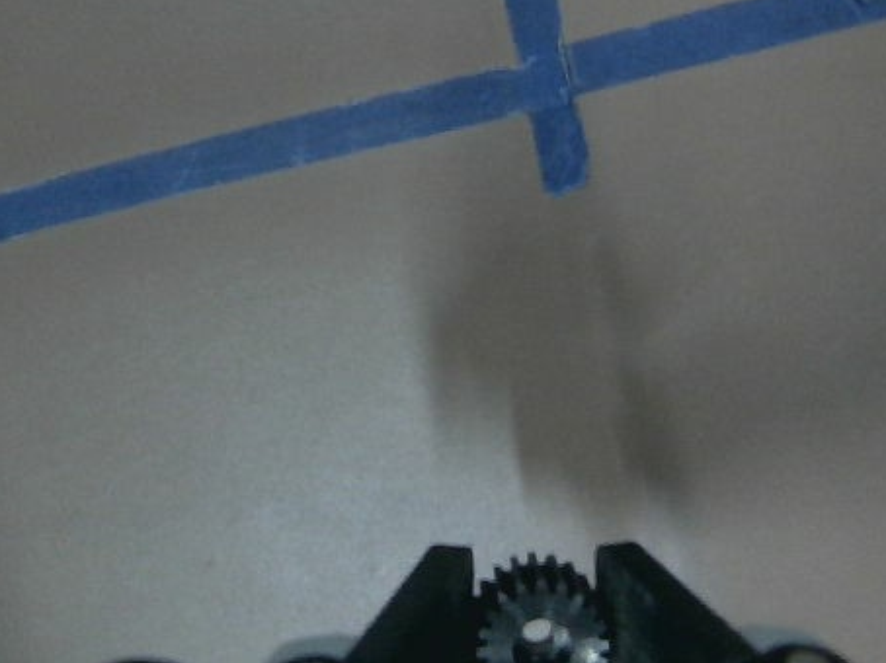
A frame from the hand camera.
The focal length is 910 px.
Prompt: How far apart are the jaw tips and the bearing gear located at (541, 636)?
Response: 20 mm

